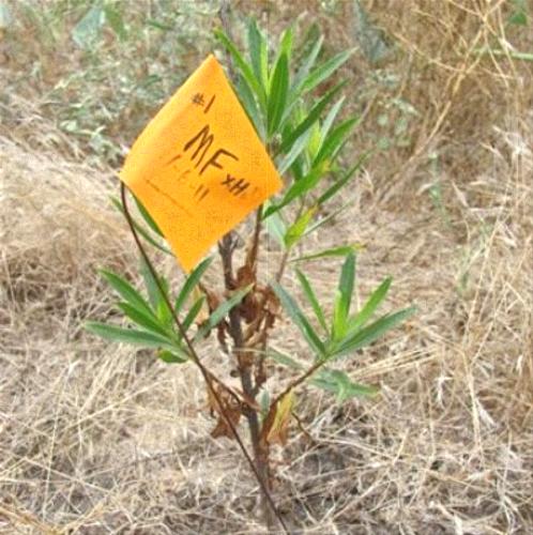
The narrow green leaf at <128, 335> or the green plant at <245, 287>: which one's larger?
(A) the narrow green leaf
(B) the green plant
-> (B) the green plant
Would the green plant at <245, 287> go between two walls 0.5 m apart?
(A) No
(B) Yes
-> (B) Yes
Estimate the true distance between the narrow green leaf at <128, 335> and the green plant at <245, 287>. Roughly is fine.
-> 0.1 m
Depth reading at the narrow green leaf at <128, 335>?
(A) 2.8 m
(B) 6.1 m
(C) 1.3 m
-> (C) 1.3 m
